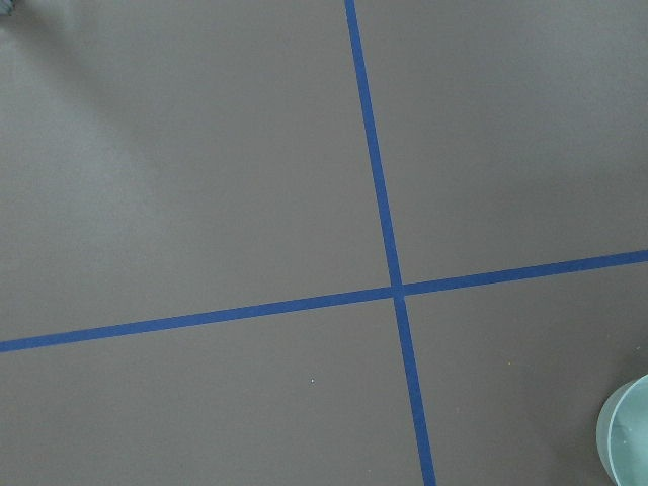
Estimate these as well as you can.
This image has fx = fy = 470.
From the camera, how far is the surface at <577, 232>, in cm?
Maybe 42.7 centimeters.
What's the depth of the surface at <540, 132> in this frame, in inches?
It's 17.7 inches away.
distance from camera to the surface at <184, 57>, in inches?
Roughly 19.8 inches from the viewpoint.
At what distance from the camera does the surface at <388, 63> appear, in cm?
Somewhere near 48.0 centimeters.
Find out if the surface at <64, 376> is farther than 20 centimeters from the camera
Yep.
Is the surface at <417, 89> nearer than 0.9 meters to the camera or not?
Yep.
